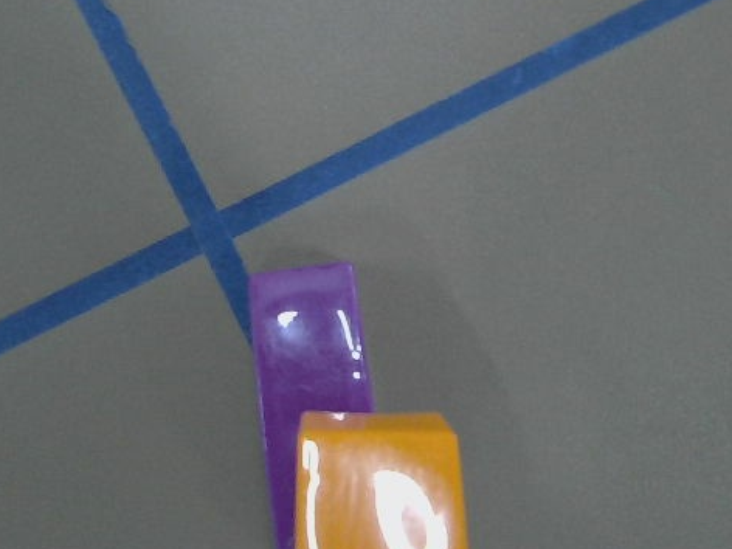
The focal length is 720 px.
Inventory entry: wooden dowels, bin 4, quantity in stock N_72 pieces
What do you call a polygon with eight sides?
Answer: An octagon
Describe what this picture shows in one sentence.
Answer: A shiny purple block and a shiny orange block are seen from above a grey surface marked with two crossing strips of blue tape.
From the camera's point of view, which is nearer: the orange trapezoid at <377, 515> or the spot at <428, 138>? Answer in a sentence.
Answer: The orange trapezoid at <377, 515> is nearer.
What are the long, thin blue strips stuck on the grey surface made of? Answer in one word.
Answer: Tape
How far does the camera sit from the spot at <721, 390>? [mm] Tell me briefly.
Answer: 233 mm.
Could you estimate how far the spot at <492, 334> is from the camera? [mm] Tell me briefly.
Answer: Roughly 230 mm from the viewpoint.
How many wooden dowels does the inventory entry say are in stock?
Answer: The entry lists N_72 pieces in stock.
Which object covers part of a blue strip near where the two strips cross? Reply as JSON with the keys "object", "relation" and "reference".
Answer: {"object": "purple block", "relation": "on", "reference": "blue strip"}
